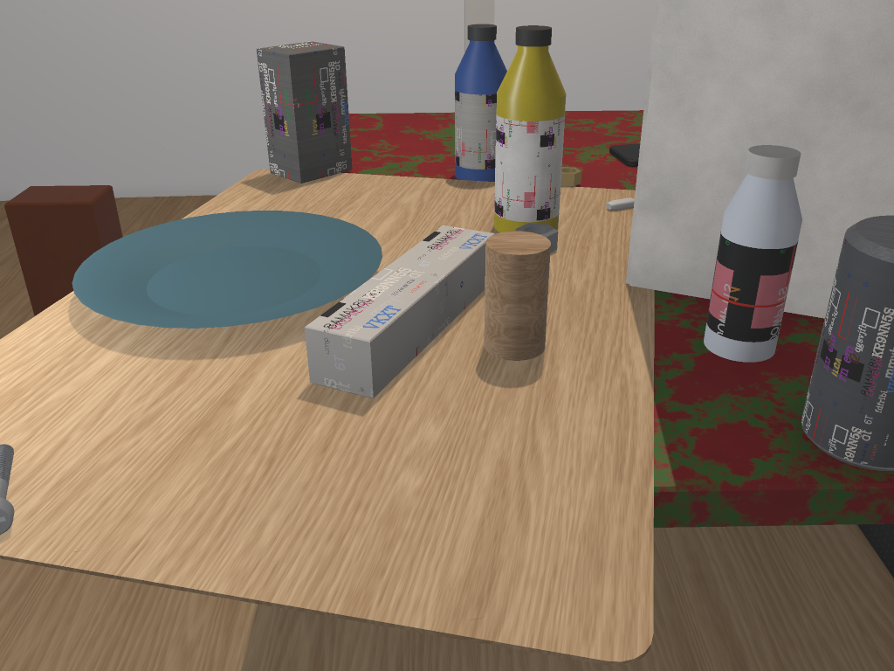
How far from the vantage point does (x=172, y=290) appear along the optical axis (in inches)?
24.67

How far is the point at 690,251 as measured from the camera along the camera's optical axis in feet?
1.984

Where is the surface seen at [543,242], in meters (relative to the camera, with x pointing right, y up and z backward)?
(0.062, 0.059, -0.517)

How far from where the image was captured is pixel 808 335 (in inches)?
22.32

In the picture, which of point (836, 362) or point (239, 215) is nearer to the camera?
point (836, 362)

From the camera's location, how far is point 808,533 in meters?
1.397

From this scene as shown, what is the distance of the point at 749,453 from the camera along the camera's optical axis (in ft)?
1.462

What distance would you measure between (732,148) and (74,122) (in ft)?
9.474

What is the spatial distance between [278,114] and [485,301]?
1.463 feet

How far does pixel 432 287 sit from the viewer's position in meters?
0.541

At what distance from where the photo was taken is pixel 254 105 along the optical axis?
292.9 centimetres

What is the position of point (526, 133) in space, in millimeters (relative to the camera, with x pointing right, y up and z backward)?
(67, 171, -687)

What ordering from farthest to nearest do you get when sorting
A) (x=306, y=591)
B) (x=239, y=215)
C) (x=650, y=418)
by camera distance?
(x=239, y=215)
(x=650, y=418)
(x=306, y=591)

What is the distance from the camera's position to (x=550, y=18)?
285.2cm

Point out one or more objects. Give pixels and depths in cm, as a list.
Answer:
- plate (227, 269): 66.2 cm
- bottle (529, 135): 68.8 cm

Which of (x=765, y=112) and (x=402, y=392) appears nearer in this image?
(x=402, y=392)

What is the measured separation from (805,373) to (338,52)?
58.2 centimetres

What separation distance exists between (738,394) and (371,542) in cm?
25.2
